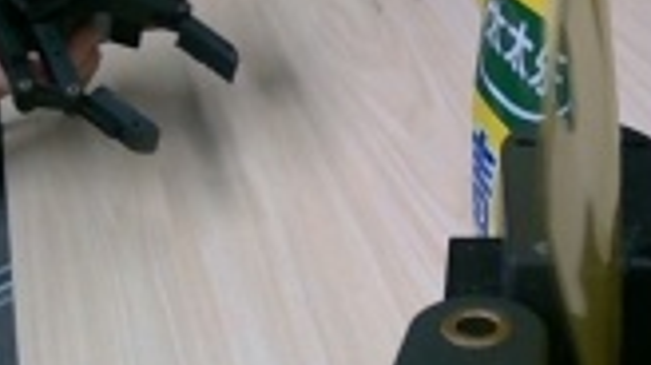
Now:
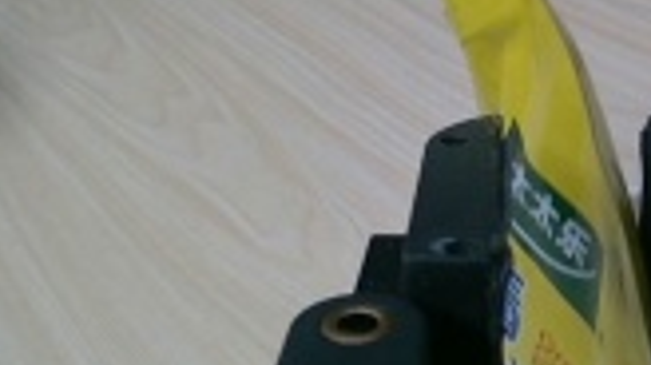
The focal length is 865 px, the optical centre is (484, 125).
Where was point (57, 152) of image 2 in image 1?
[353, 207]
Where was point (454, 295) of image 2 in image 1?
on the gripper
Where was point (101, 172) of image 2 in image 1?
[395, 249]
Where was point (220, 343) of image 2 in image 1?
out of view
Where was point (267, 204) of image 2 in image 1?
hidden
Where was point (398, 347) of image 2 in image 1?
on the gripper
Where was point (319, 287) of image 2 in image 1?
out of view
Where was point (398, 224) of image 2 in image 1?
out of view
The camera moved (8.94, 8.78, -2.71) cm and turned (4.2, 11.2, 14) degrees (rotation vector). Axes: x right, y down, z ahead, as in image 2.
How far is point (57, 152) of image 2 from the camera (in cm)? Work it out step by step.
Same point in image 1: (353, 207)
Lens distortion: small
Without the rotation = (353, 207) rotated by (-4.2, -11.2, -14) degrees = (205, 329)
Parallax in y = 329 − 152 = 177 px
Pixels from centre = 329 − 125 = 204 px
Depth = (focal length × move down − pixels from centre × move ahead) ÷ parallax = (865 × 8.78 − 204 × (-2.71)) ÷ 177 = (7594.7 − (-552.84)) ÷ 177 = 8147.54 ÷ 177 = 46.0 cm
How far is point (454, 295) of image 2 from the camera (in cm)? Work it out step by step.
Same point in image 1: it moves with the camera, so can't triangulate
Estimated depth ≈ 7.4 cm
